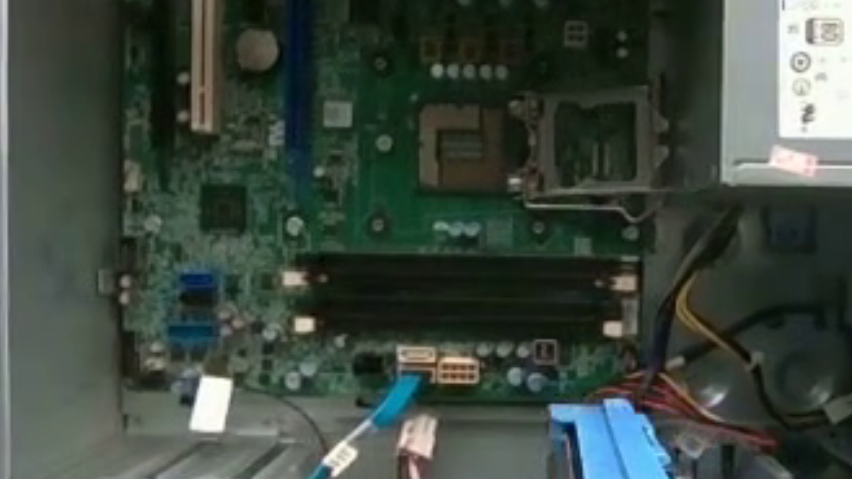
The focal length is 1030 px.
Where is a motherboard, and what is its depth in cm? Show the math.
Location: (392, 154)
Endpoints: (122, 133), (655, 141)
Size in the image = √((655 - 122)² + (141 - 133)²) = 533 px
True size ≈ 24.6 cm
Distance from the camera = focal length · true size / size in the image = 1030 · 24.6 / 533 = 47.5 cm
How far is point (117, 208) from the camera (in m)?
0.48
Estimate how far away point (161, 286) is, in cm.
47.6
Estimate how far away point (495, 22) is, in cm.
47.6
